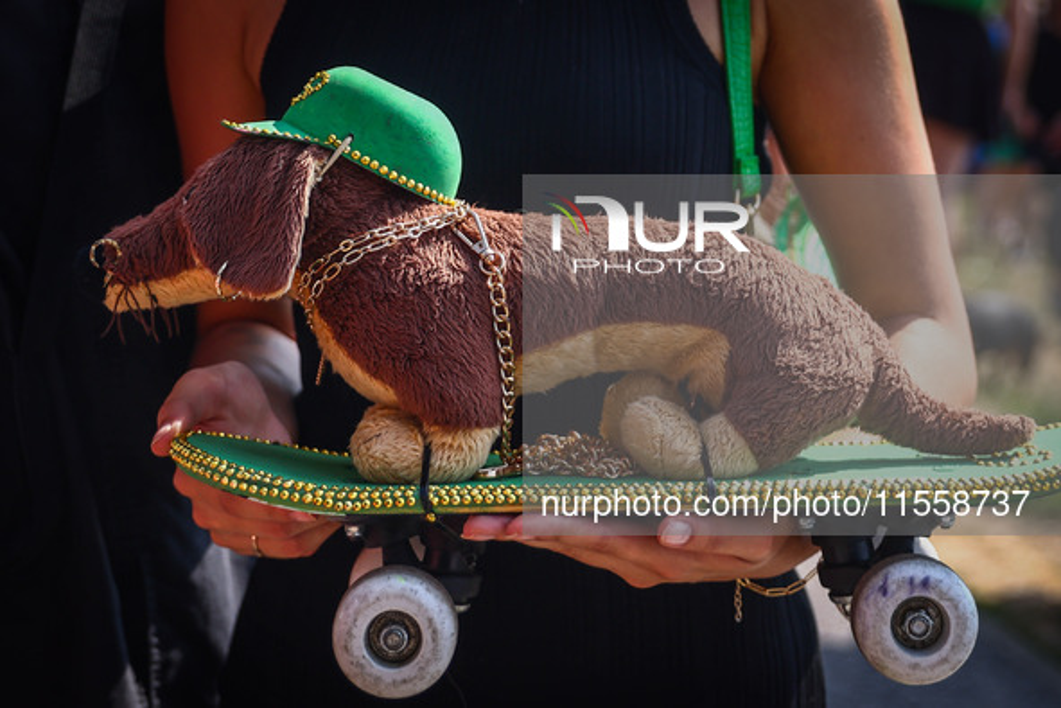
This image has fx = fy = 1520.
So how long's the plush dachshund toy? Reply in plain English.
The longest side of the plush dachshund toy is approximately 0.406 m.
Test: the plush dachshund toy width greater than 0.2 m?
no
How much does the green hat on dog measure along its longest side? Reply in plain English.
The maximum extent of the green hat on dog is roughly 0.107 m.
Quick check: how far is the green hat on dog at (374, 130) from the plush dachshund toy at (474, 326)? Reply in plain English.
The straight-line distance between the green hat on dog at (374, 130) and the plush dachshund toy at (474, 326) is 0.097 m.
